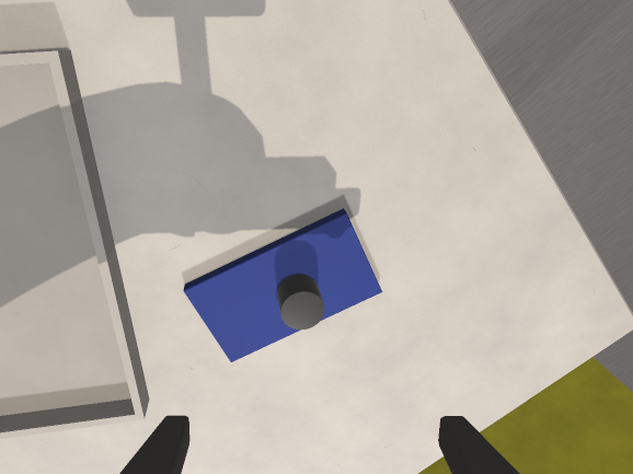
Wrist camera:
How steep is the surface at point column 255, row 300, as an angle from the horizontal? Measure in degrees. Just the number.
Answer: 0
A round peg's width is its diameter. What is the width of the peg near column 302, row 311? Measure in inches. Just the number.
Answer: 1
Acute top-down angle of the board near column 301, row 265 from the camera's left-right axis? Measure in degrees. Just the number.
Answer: 24
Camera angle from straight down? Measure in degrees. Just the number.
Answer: 26
